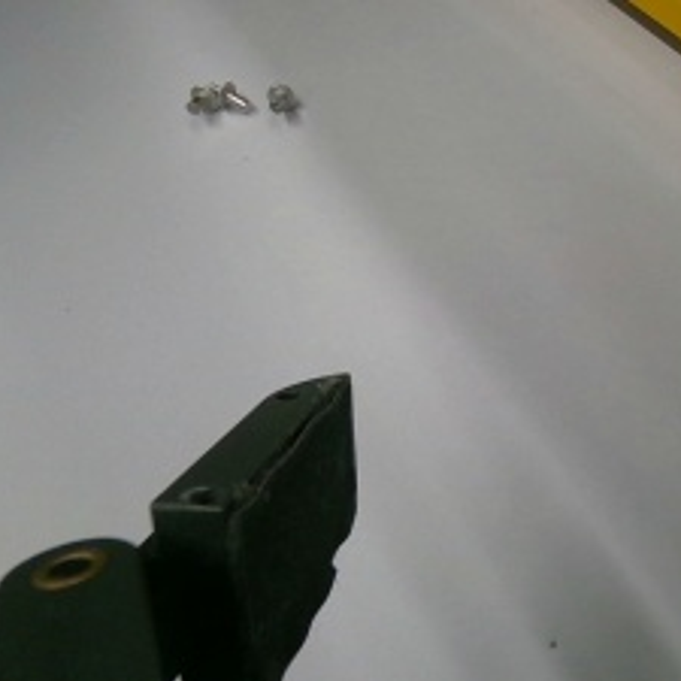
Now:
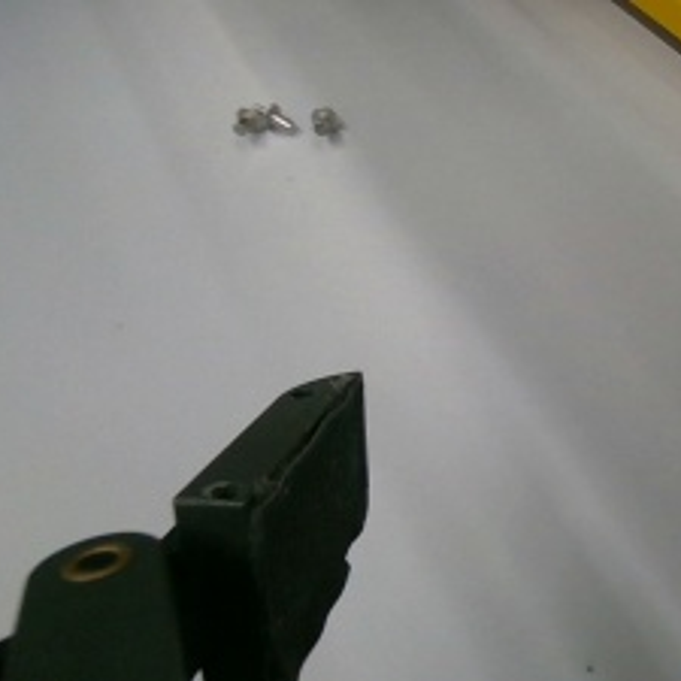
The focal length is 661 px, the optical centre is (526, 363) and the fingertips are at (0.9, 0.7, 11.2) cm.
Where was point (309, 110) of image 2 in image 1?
[264, 88]
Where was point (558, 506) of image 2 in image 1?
[545, 505]
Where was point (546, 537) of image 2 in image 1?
[530, 535]
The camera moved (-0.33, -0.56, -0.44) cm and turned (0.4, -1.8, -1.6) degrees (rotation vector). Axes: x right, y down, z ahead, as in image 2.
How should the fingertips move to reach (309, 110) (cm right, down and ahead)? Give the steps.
Match in image 1: (264, 88)
Lens distortion: small
Corrected for the turn = (264, 88) rotated by (-0.4, 1.8, 1.6) degrees = (296, 90)
Disparity in y = 90 - 110 = -20 px
Pixels from centre = 90 - 363 = -273 px
Depth = (focal length * move down - pixels from centre * move ahead) / disparity = (661 * (-0.56) - (-273) * (-0.44)) / (-20) = (-370.16 - 120.12) / (-20) = -490.28 / (-20) = 24.5 cm
Right of the camera = (x - centre x) * depth / focal length = (309 - 526) * 24.5 / 661 = -8.0 cm
Down from the camera = (y - centre y) * depth / focal length = (110 - 363) * 24.5 / 661 = -9.4 cm
From the fingertips = (right, down, depth) - fingertips = (-8.0, -9.4, 24.5) - (0.9, 0.7, 11.2) = (-8.9, -10.1, 13.3) cm
Between the fingers? no
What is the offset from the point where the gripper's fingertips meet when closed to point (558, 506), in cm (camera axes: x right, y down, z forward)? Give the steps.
Match in image 1: (545, 505)
Lens distortion: small
Corrected for the turn = (545, 505) rotated by (-0.4, 1.8, 1.6) degrees = (562, 511)
Disparity in y = 511 - 506 = 5 px, too small to triangulate
Depth ~ 17.2 cm
Right of the camera = (x - centre x) * depth / focal length = (558 - 526) * 17.2 / 661 = 0.8 cm
Down from the camera = (y - centre y) * depth / focal length = (506 - 363) * 17.2 / 661 = 3.7 cm
From the fingertips = (right, down, depth) - fingertips = (0.8, 3.7, 17.2) - (0.9, 0.7, 11.2) = (-0.1, 3.0, 6.0) cm
Between the fingers? no
